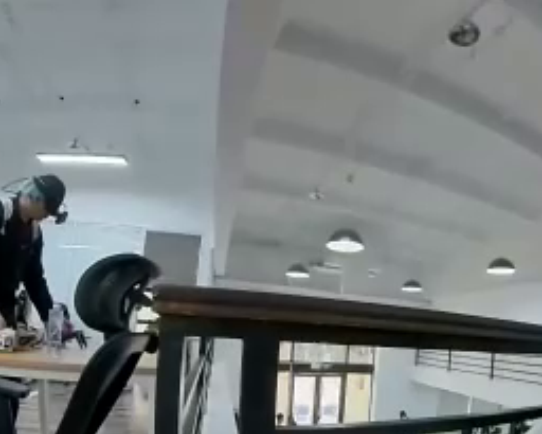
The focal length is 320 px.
[request] I'm wondering how far pixel (464,168) is from pixel (106,68). (in meters)
[reply] The distance is about 5.33 m.
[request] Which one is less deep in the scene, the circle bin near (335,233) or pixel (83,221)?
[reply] I don't see the circle bin anywhere in the frame.
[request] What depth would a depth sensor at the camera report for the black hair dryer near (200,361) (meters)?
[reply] I don't see a black hair dryer.
[request] what is distance of the black railing near (399,316) to the camera
(in meters)
[reply] The black railing near (399,316) sits about 0.58 m away.
[request] I want to know how far pixel (221,295) is from pixel (89,221). (in meters)
[reply] I get 5.81 m.
